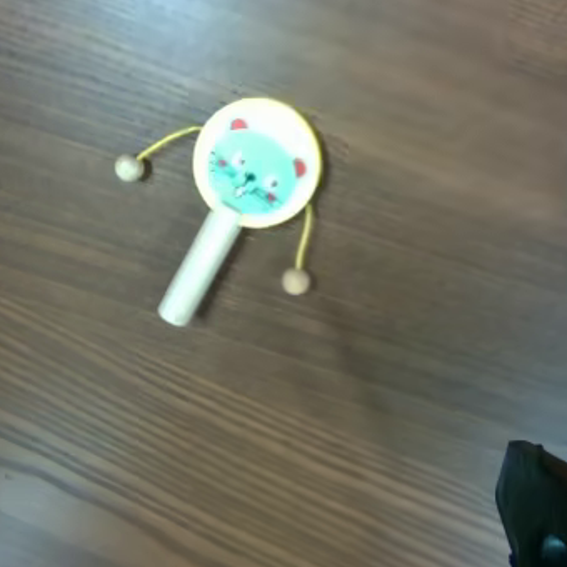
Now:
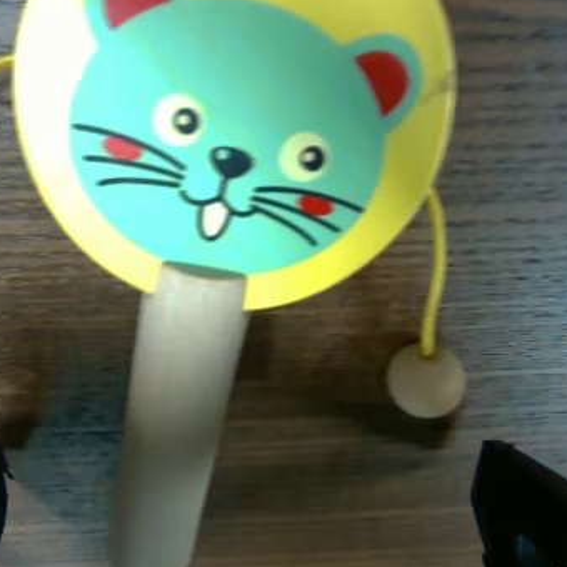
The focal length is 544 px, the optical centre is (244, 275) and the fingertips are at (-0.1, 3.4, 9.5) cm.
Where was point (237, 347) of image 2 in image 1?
[234, 237]
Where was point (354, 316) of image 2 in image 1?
[278, 250]
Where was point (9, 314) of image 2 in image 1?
[160, 206]
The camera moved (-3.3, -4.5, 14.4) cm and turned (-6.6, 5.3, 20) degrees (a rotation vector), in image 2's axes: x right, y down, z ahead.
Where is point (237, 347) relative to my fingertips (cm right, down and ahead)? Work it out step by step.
Same point in image 1: (234, 237)
Lens distortion: small
With the camera's turn undone = (234, 237) rotated by (6.6, -5.3, -20) degrees = (160, 189)
Shift in y = 189 - 347 = -158 px
Pixels from centre = 189 - 275 = -86 px
Depth = (focal length × move down - pixels from centre × move ahead) / shift = (544 × (-4.5) - (-86) × 14.4) / (-158) = (-2448 - (-1238.4)) / (-158) = -1209.6 / (-158) = 7.7 cm
Right of the camera = (x - centre x) × depth / focal length = (237 - 244) × 7.7 / 544 = -0.1 cm
Down from the camera = (y - centre y) × depth / focal length = (347 - 275) × 7.7 / 544 = 1.0 cm
From the fingertips = (right, down, depth) - fingertips = (-0.1, 1.0, 7.7) - (-0.1, 3.4, 9.5) = (0.0, -2.4, -1.8) cm
Between the fingers? no
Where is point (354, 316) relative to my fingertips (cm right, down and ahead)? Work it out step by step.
Same point in image 1: (278, 250)
Lens distortion: small
With the camera's turn undone = (278, 250) rotated by (6.6, -5.3, -20) degrees = (207, 186)
Shift in x = 207 - 354 = -147 px
Pixels from centre = 207 - 244 = -37 px
Depth = (focal length × move right - pixels from centre × move ahead) / shift = (544 × (-3.3) - (-37) × 14.4) / (-147) = (-1795.2 - (-532.8)) / (-147) = -1262.4 / (-147) = 8.6 cm
Right of the camera = (x - centre x) × depth / focal length = (354 - 244) × 8.6 / 544 = 1.7 cm
Down from the camera = (y - centre y) × depth / focal length = (316 - 275) × 8.6 / 544 = 0.6 cm
From the fingertips = (right, down, depth) - fingertips = (1.7, 0.6, 8.6) - (-0.1, 3.4, 9.5) = (1.8, -2.8, -0.9) cm
Between the fingers? no
